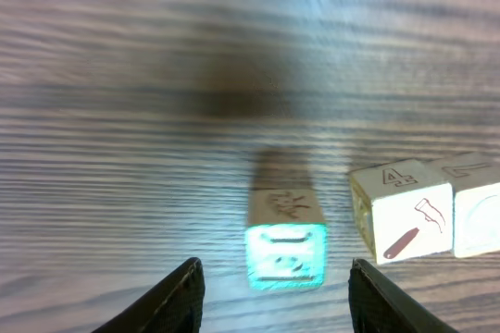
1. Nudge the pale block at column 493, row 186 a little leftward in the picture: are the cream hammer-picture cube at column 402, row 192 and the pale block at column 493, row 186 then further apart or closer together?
closer together
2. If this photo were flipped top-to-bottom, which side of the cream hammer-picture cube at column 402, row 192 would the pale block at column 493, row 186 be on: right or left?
right
